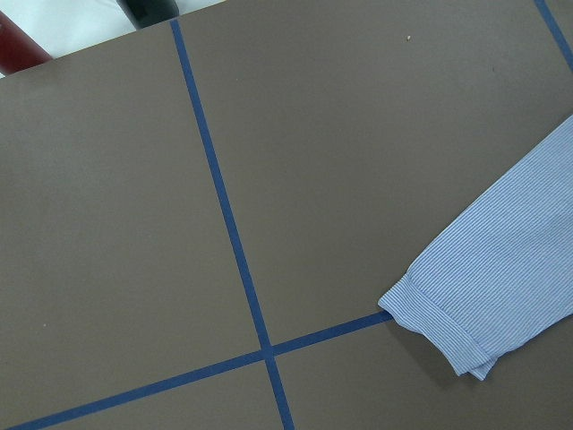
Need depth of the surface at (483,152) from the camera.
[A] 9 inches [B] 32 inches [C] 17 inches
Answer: [C]
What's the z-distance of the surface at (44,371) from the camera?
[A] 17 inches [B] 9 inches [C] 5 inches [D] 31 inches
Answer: [A]
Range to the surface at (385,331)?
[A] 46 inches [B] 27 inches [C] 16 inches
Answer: [C]
